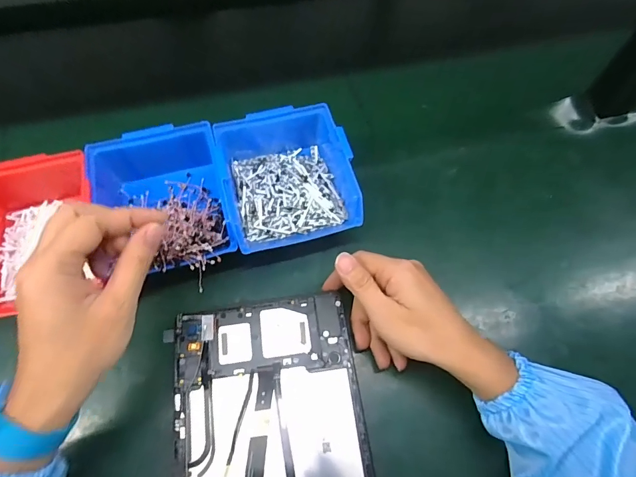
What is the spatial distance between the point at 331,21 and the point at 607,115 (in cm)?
47.3

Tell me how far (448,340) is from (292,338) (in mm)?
132

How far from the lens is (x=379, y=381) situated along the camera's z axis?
1.133ft

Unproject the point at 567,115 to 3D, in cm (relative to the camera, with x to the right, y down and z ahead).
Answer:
(31.3, -15.4, 47.7)

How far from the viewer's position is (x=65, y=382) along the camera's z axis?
232 millimetres

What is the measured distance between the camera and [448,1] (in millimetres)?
650

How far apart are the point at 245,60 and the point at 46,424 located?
68.5 cm

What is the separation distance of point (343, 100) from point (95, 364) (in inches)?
16.88

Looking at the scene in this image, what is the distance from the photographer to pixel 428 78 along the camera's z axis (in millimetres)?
542

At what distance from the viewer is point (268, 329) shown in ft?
1.121

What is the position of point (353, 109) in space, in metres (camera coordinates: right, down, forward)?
(0.047, -0.173, 0.510)

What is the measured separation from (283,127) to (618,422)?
0.389m

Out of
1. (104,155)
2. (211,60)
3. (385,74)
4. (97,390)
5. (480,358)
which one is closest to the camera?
(480,358)

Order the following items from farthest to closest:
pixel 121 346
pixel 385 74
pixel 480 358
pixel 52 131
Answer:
pixel 385 74, pixel 52 131, pixel 480 358, pixel 121 346

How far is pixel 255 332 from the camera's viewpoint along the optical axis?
339 millimetres

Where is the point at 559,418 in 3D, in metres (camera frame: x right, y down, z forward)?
(0.170, 0.127, 0.267)

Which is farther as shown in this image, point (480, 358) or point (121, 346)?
point (480, 358)

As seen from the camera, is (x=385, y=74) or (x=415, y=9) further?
(x=415, y=9)

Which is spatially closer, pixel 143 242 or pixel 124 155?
pixel 143 242

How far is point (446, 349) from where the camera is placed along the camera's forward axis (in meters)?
0.297

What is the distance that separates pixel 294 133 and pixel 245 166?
0.067m

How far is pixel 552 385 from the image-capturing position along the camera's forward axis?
287 mm

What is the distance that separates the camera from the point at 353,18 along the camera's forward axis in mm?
693
